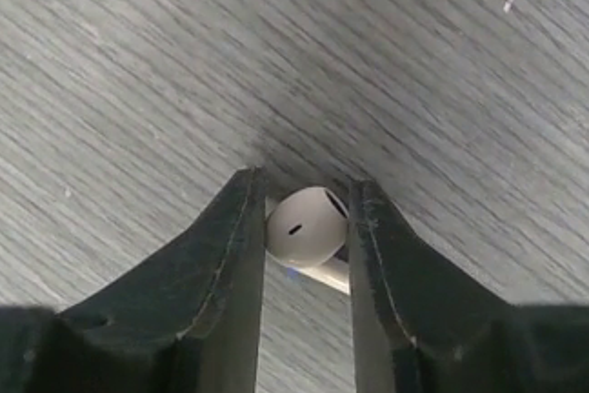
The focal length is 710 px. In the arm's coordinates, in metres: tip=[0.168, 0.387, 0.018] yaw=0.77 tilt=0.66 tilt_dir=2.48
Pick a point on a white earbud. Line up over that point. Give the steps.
White earbud: pixel (309, 222)
Where the gripper would land: (305, 199)
Offset right in the image ≈ 0.001 m
Offset up in the image ≈ -0.003 m
Image right, in the arm's axes = (cos(yaw), sin(yaw)) = (cos(0.77), sin(0.77)) = (0.718, 0.696)
Image up, in the arm's axes = (-sin(yaw), cos(yaw)) = (-0.696, 0.718)
Move = offset right × image right + offset up × image up = 0.001 × (0.718, 0.696) + (-0.003) × (-0.696, 0.718) = (0.003, -0.001) m
New position = tip + move = (0.168, 0.387) + (0.003, -0.001) = (0.171, 0.386) m
Length of the move = √(0.003² + (-0.001)²) = 0.003 m
Lined up before moving (within 0.02 m)? 0.003 < 0.02, so yes
